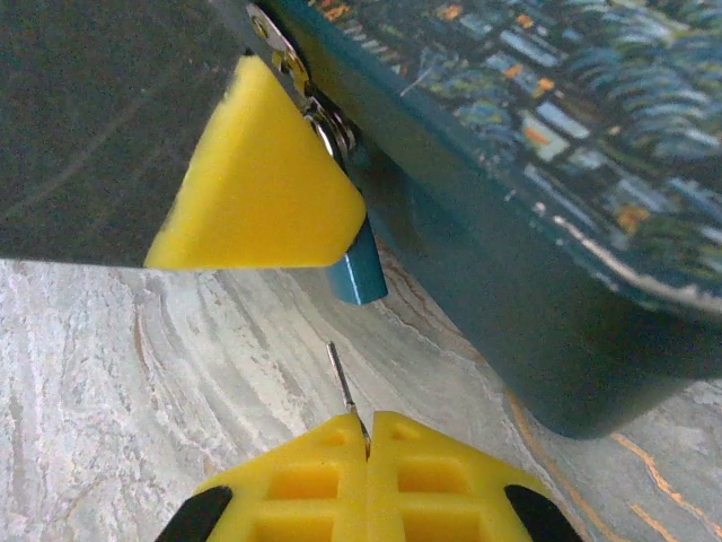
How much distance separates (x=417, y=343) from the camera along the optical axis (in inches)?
5.09

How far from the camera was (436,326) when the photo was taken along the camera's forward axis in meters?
0.13

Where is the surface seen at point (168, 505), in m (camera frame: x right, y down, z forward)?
(-0.059, 0.071, 0.132)

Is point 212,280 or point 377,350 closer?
point 377,350

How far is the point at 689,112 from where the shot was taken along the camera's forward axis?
4.6 cm

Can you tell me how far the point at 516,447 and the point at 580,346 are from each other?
0.06m

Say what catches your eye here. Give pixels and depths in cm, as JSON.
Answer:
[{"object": "padlock", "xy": [359, 272], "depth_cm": 9.4}, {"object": "thin metal key", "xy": [341, 378], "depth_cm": 13.2}, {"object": "marbled tabletop", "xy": [137, 374], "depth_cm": 15.6}, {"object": "metal hasp", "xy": [322, 119], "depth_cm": 8.3}, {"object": "painted box", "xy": [542, 203], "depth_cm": 4.6}]

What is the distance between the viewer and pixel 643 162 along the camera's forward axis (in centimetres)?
4.6

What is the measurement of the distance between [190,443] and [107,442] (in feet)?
0.11

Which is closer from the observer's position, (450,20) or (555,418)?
(450,20)

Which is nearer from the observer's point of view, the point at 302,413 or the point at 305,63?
the point at 305,63

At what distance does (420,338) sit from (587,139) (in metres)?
0.09

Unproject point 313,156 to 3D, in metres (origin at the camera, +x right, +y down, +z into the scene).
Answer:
(-0.008, -0.018, 0.069)

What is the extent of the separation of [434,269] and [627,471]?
65 mm

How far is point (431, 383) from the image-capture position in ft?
0.40

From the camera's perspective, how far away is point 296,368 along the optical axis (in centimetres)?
13.8

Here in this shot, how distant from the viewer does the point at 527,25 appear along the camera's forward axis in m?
0.06

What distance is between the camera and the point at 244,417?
0.14 meters
